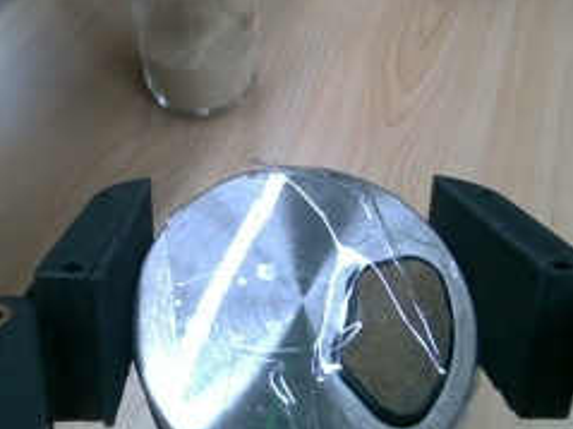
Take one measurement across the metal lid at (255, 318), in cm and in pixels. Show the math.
Physical size ≈ 5.2 cm
Opposite edges: (137, 318), (473, 318)
Size in pixels = 473 - 137 = 336 px
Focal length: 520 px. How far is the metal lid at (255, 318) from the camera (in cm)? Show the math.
Distance from the camera = focal length · physical size / size in pixels = 520 · 5.2 / 336 = 8.0 cm
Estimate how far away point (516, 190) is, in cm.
35.5
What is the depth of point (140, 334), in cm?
8.1
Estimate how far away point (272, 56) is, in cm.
44.0
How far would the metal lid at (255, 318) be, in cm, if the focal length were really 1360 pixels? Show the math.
Distance from the camera = focal length · physical size / size in pixels = 1360 · 5.2 / 336 = 21.0 cm
